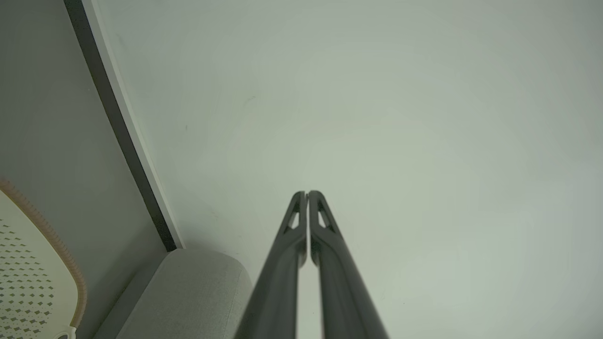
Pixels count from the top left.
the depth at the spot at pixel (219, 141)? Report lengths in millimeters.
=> About 595 mm.
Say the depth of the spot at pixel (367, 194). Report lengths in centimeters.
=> Its depth is about 65.3 cm.
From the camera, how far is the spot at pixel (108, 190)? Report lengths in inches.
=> Roughly 21.8 in.
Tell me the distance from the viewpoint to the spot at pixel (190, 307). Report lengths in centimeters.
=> I'd say 50.7 cm.
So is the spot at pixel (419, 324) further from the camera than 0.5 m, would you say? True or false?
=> True
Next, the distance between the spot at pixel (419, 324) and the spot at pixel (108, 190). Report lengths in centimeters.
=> ~116.1 cm
